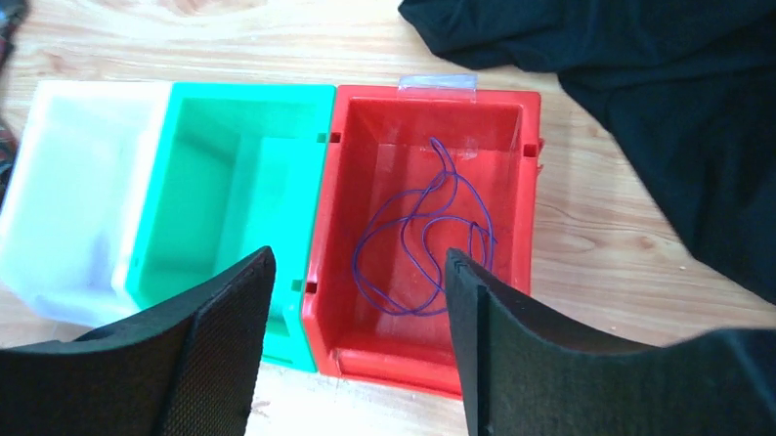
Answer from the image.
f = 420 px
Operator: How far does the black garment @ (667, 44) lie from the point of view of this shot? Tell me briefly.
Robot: Depth: 244 millimetres.
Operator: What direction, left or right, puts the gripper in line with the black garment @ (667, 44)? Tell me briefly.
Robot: Easy: right.
